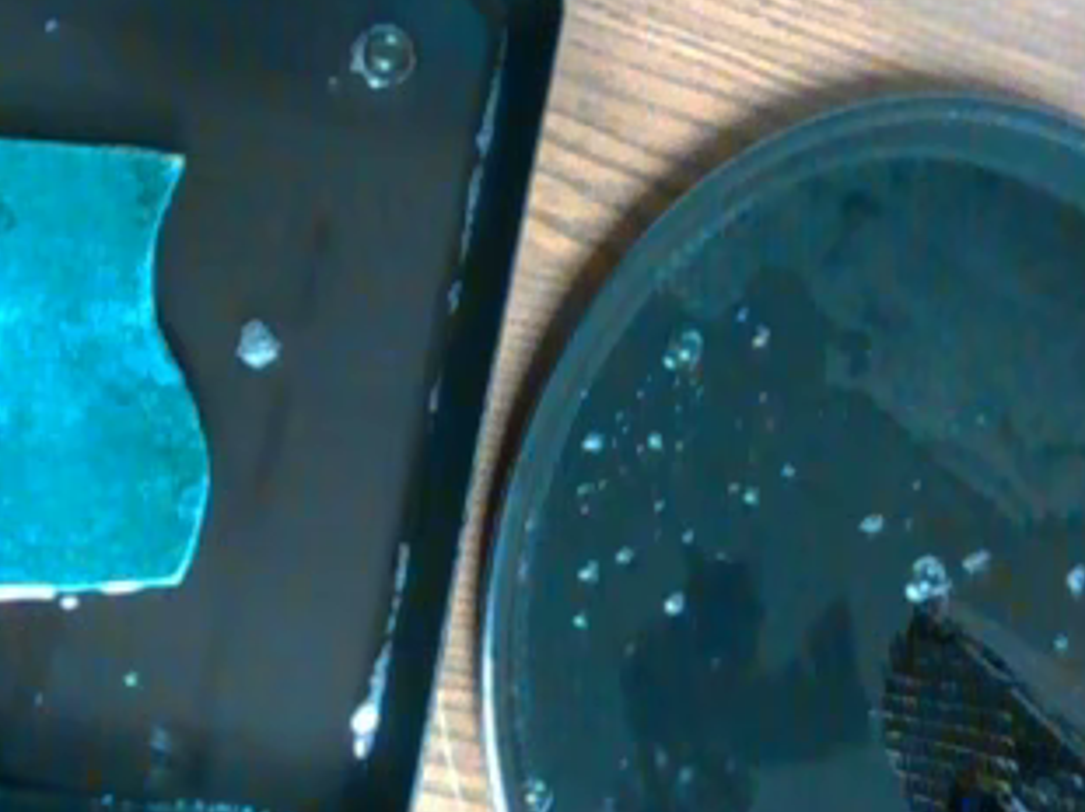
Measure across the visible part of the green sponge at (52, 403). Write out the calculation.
True size ≈ 11.6 cm
Opposite edges: (29, 140), (69, 590)
Apparent size = √((69 - 29)² + (590 - 140)²) = 452 px
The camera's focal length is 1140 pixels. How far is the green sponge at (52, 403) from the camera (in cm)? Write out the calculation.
Distance = focal length · true size / apparent size = 1140 · 11.6 / 452 = 29.3 cm
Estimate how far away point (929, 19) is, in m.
0.42
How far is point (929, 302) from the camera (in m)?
0.41
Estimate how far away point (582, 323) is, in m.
0.36
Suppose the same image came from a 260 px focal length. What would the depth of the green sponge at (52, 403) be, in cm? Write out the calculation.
Distance = focal length · true size / apparent size = 260 · 11.6 / 452 = 6.7 cm
